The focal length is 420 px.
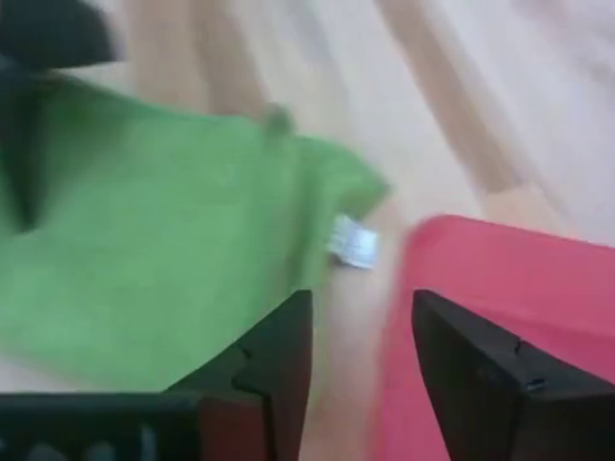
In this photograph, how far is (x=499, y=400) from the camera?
0.063 m

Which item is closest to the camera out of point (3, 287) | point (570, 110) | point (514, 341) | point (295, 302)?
point (514, 341)

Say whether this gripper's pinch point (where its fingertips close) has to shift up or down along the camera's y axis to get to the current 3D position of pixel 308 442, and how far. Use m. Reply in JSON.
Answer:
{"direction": "down", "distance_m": 0.071}

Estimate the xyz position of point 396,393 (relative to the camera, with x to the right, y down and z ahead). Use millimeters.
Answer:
(40, 73, 183)

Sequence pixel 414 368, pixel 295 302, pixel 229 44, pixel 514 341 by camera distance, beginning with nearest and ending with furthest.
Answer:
1. pixel 514 341
2. pixel 295 302
3. pixel 414 368
4. pixel 229 44

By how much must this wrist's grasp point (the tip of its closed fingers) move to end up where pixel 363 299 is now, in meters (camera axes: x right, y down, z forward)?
(0.013, 0.014, 0.093)

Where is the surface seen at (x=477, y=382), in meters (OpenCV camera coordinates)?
(0.029, 0.026, 0.070)

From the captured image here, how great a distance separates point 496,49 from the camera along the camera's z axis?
271 millimetres

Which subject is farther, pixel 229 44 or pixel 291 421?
pixel 229 44

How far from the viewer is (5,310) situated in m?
0.204

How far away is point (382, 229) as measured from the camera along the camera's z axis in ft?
0.713

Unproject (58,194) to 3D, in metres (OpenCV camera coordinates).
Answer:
(-0.135, -0.020, 0.230)

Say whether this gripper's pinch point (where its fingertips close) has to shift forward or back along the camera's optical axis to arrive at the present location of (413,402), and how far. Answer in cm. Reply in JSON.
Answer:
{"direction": "forward", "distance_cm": 7.3}

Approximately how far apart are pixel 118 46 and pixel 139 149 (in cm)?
8.7

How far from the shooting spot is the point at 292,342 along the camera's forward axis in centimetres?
7.4

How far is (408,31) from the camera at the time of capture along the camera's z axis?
0.279 meters

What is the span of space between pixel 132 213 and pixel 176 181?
29 mm

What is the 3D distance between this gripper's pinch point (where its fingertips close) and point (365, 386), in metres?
0.093

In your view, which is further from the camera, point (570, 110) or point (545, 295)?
point (570, 110)

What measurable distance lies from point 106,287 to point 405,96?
0.200 metres

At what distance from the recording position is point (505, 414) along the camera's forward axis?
0.202 feet

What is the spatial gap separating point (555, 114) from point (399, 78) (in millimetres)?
98

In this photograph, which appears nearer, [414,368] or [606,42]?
[414,368]

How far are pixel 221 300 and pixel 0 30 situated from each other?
0.471 feet

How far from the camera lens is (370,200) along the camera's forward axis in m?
0.225

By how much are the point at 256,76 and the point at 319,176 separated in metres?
0.084

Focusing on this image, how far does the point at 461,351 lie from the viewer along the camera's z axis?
7.6cm
